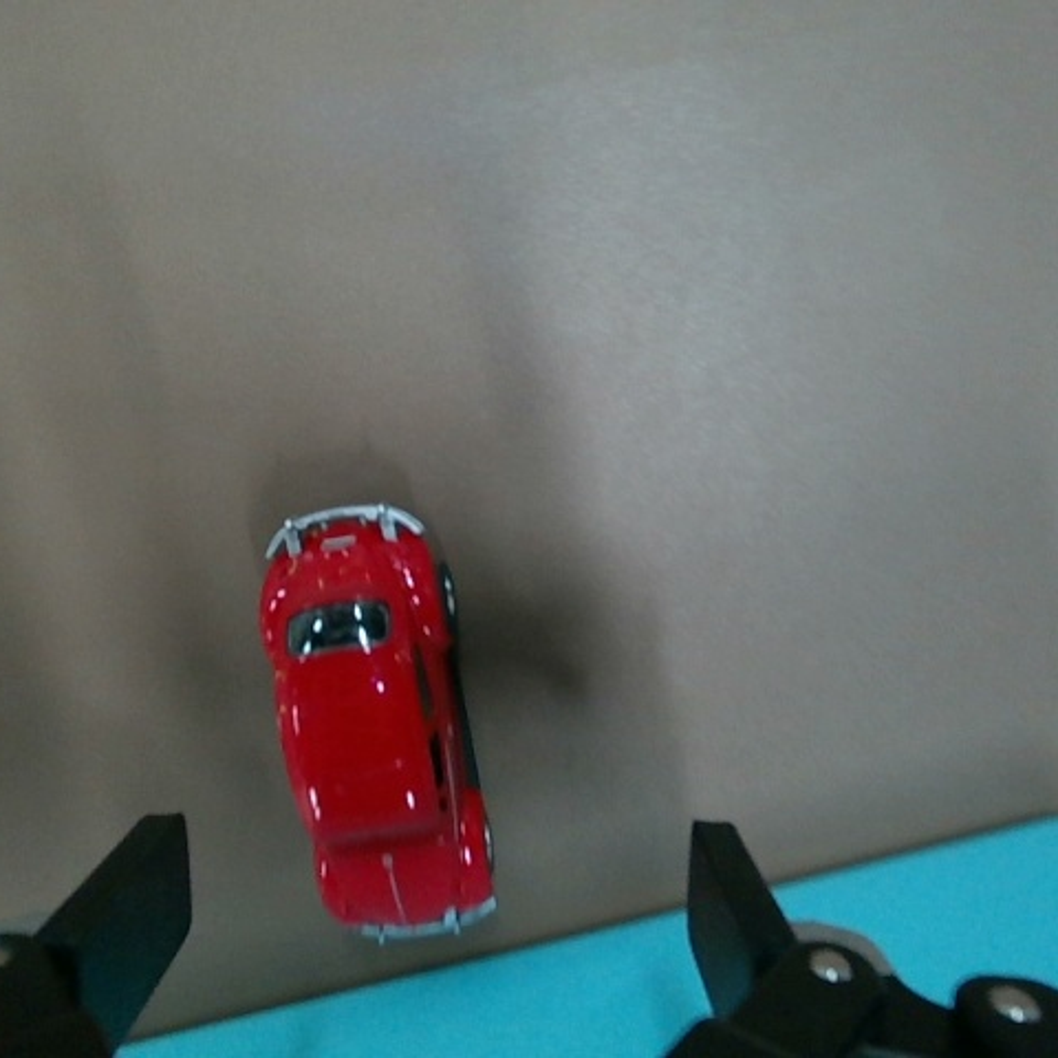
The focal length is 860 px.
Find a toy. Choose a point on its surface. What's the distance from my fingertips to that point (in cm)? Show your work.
Where the fingertips would meet: pixel (447, 843), depth ≈ 16.4 cm
Toy: pixel (358, 627), depth ≈ 19.4 cm
Forward = object depth - fingertip depth = 19.4 - 16.4 = 3.0 cm
Right of the fingertips ≈ -2.2 cm
Down from the fingertips ≈ -3.8 cm
Total distance = sqrt(forward^2 + right^2 + down^2) = sqrt(3.0^2 + (-2.2)^2 + (-3.8)^2) = 5.3 cm
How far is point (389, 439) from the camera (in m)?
0.219
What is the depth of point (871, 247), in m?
0.208
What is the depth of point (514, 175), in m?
0.207
